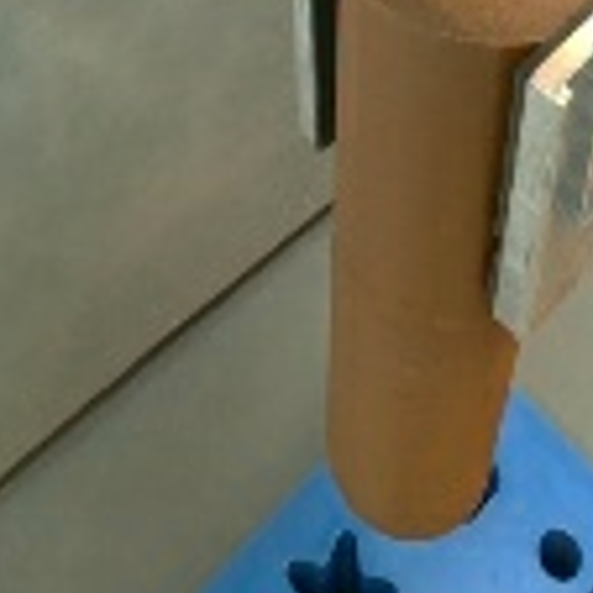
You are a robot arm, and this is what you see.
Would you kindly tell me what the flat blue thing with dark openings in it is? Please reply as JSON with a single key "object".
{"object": "a board with shaped holes"}

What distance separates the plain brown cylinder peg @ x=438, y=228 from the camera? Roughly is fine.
0.13 m

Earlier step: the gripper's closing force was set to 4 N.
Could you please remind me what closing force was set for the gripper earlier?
The gripper's closing force was set to 4 N.

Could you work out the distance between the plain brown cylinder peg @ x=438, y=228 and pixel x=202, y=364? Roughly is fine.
0.34 m

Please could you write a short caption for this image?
A gripper holds a brown peg over a blue board with holes.

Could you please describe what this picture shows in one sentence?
A brown cylinder is held between two gripper fingers above a blue board with dark holes, one of them star-like, over a greyish surface crossed by a dark line.

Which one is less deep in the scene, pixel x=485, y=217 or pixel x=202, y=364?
Pixel x=485, y=217

